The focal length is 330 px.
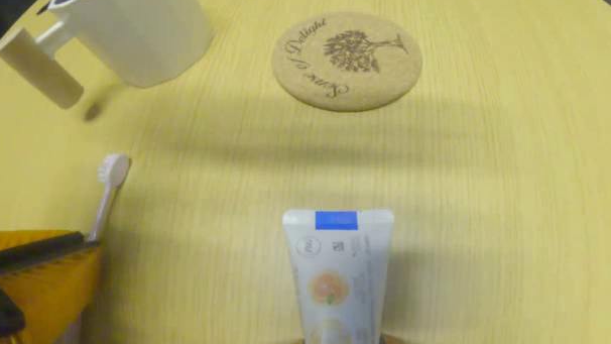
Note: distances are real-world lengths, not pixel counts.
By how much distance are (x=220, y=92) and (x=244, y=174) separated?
0.208 ft

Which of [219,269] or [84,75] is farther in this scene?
[84,75]

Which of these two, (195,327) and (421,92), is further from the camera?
(421,92)

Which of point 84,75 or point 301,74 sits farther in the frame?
point 84,75

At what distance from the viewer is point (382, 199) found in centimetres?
14.9

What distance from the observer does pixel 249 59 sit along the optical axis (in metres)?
0.19

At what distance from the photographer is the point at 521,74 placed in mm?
170

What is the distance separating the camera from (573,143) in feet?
0.48

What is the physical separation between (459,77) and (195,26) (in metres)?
0.17

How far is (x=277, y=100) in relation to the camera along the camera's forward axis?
0.581 ft

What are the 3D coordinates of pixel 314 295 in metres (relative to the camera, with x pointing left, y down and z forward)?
(-0.002, 0.046, 0.101)

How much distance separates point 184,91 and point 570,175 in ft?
0.78

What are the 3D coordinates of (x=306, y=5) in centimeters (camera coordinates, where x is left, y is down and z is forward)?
(0.3, -14.1, 21.1)

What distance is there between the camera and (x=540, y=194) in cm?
13.9

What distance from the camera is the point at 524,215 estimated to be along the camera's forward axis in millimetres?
136

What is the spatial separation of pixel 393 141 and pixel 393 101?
0.03m

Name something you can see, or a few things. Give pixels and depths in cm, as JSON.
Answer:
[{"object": "round light wooden tabletop", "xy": [552, 177], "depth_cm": 14.2}, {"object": "cup", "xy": [129, 13], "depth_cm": 13.0}, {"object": "white toothpaste tube", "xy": [336, 288], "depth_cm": 9.9}, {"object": "toothbrush", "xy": [115, 170], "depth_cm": 16.3}, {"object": "round cork coaster", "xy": [347, 59], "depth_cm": 17.8}]

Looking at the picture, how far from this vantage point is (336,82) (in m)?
0.17
